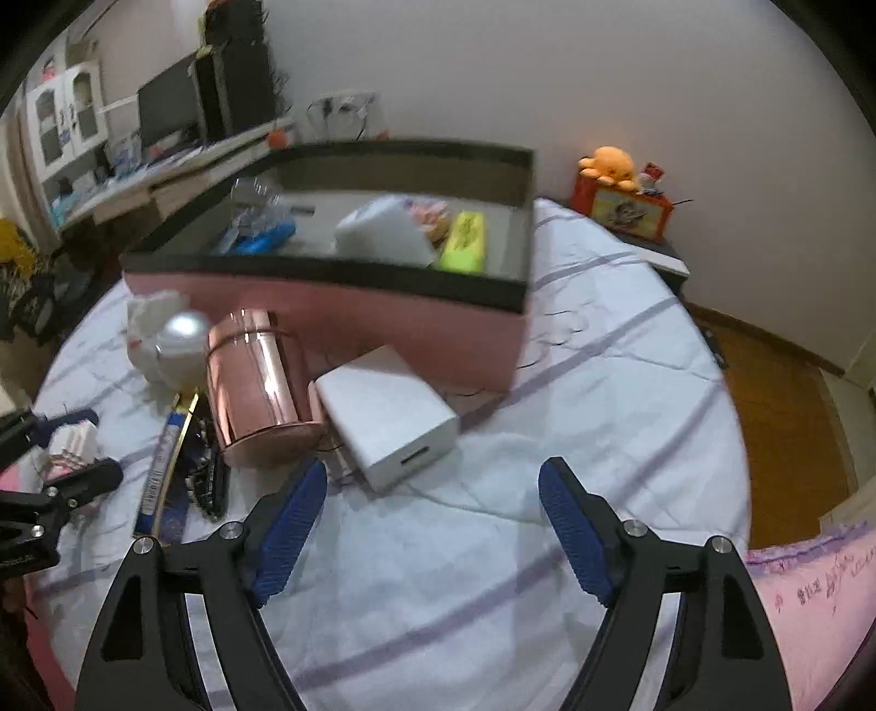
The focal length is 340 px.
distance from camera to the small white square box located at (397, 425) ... 11.7 centimeters
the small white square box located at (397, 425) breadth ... 3.7 centimeters
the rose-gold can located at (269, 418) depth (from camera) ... 10.4 centimeters
